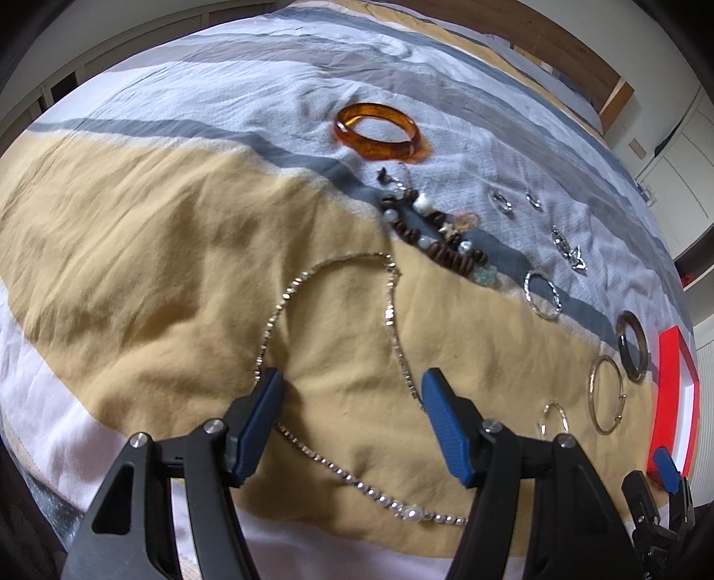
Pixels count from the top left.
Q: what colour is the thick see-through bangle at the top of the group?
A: amber orange
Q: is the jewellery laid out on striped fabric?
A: yes, it's spread out on striped fabric.
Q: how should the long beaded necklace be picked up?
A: gently, without snagging or tugging it
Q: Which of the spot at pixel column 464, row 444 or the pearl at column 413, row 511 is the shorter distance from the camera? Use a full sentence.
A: The nearer to the camera, of the spot at pixel column 464, row 444 and the pearl at column 413, row 511, is the spot at pixel column 464, row 444.
